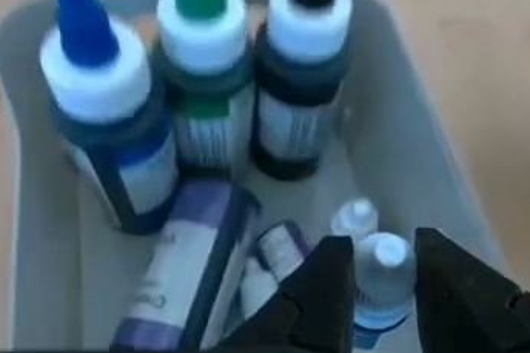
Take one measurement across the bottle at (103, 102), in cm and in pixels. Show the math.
Real span ≈ 3.0 cm
Edges: (56, 123), (152, 81)
Apparent span = √((152 − 56)² + (123 − 81)²) = 105 px
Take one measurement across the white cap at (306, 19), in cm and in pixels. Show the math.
Real span ≈ 2.6 cm
Edges: (268, 13), (348, 26)
Apparent span = √((348 − 268)² + (26 − 13)²) = 81 px
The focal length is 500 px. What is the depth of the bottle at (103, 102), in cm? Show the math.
Distance from the camera = focal length × real span / apparent span = 500 × 3.0 / 105 = 14.3 cm
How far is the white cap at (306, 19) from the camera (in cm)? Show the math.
Distance from the camera = focal length × real span / apparent span = 500 × 2.6 / 81 = 16.0 cm
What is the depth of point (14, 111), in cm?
16.1
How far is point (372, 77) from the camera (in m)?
0.206
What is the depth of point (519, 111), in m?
0.285
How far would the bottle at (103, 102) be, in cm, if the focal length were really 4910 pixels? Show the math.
Distance from the camera = focal length × real span / apparent span = 4910 × 3.0 / 105 = 140.3 cm
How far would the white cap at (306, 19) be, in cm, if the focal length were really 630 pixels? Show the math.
Distance from the camera = focal length × real span / apparent span = 630 × 2.6 / 81 = 20.2 cm
